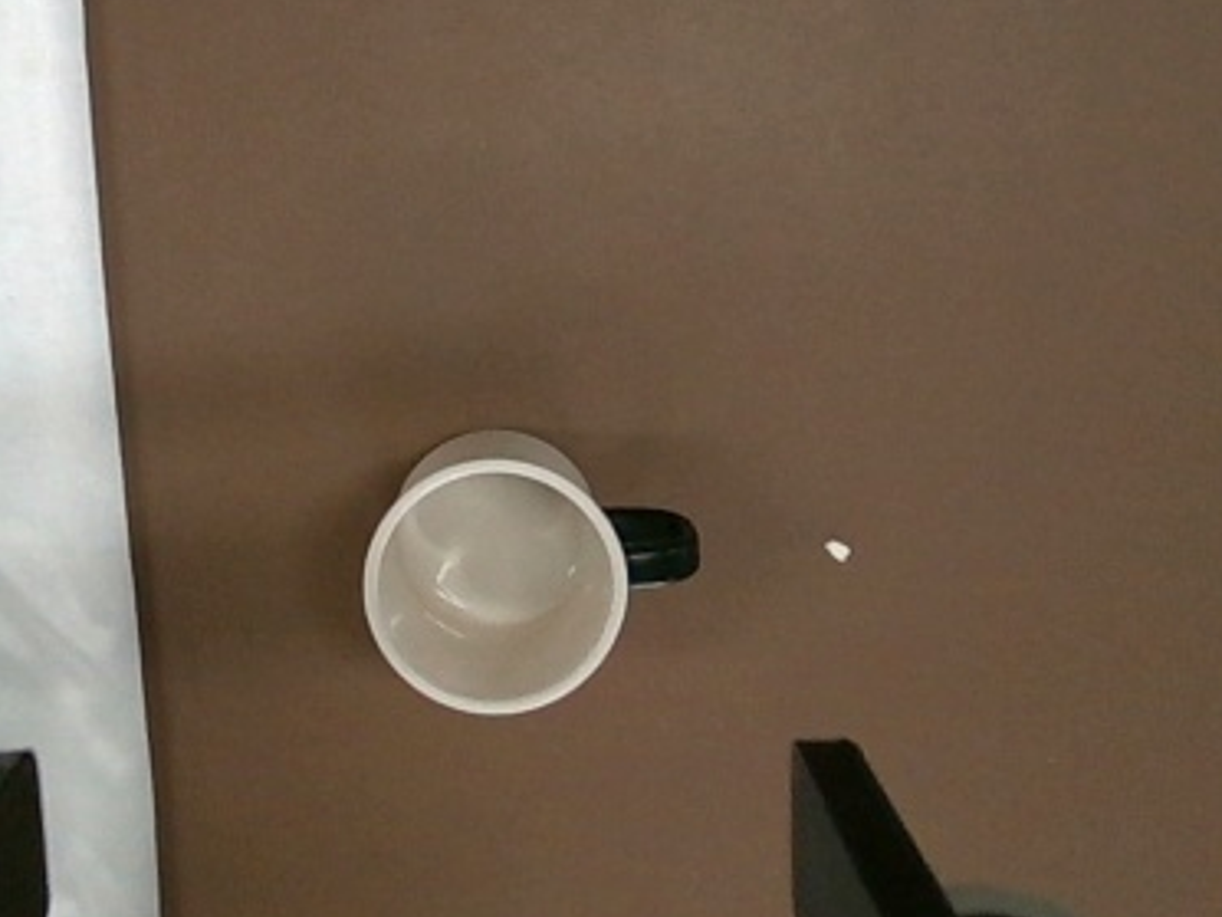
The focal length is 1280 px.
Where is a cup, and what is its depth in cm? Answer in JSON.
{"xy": [500, 573], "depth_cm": 54.3}
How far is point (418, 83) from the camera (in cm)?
53.2
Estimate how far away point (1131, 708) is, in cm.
55.3
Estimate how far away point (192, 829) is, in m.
0.557
